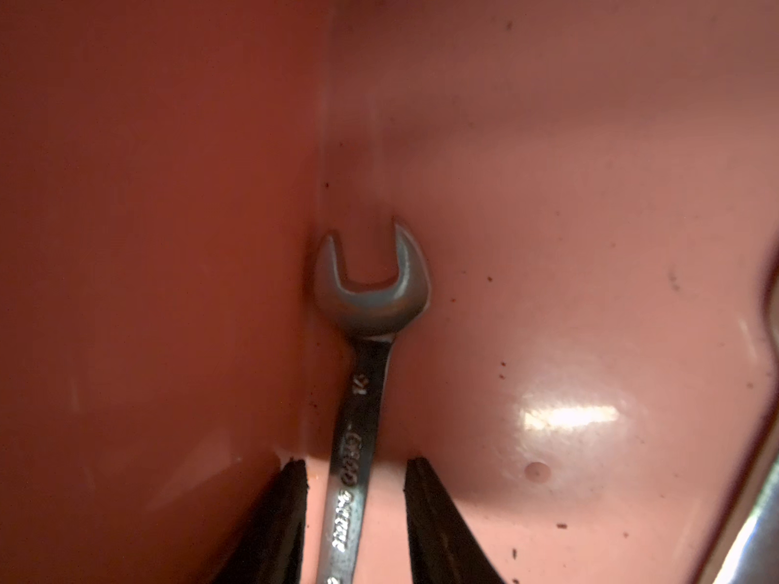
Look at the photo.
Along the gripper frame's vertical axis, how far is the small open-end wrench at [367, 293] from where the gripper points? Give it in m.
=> 0.051m up
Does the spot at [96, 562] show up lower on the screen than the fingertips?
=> yes
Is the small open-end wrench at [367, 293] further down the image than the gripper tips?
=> no
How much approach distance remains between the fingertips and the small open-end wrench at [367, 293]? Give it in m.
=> 0.009m
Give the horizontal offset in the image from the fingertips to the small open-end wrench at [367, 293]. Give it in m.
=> 0.003m right
